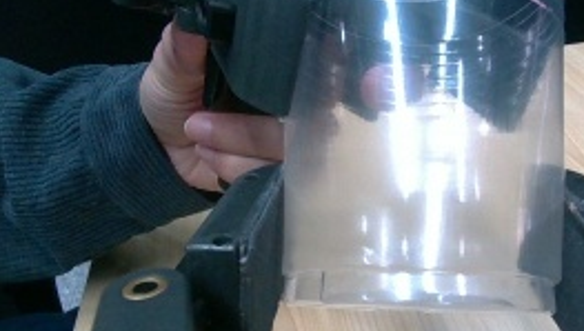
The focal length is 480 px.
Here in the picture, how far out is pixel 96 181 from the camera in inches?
10.51

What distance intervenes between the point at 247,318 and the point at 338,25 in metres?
0.05

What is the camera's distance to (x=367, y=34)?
75mm

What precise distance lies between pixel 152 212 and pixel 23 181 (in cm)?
6.9

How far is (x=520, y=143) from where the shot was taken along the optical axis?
73 millimetres

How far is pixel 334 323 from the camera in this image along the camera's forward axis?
0.981ft

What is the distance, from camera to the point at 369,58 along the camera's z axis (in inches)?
2.97

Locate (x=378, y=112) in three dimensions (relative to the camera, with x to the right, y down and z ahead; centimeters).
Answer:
(1.4, -0.8, 7.6)

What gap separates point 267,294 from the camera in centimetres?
8.4

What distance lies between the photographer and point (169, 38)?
0.631 feet

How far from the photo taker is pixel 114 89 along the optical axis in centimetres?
25.6

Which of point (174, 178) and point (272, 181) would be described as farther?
point (174, 178)

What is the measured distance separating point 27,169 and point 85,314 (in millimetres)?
111

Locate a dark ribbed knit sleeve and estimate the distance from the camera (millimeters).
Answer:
[12,174], 278 millimeters

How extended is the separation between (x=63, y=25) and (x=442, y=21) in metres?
0.91

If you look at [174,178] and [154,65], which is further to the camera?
[174,178]

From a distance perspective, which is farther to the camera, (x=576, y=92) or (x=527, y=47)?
(x=576, y=92)

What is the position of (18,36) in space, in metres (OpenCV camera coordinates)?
(-0.440, -0.210, 0.863)
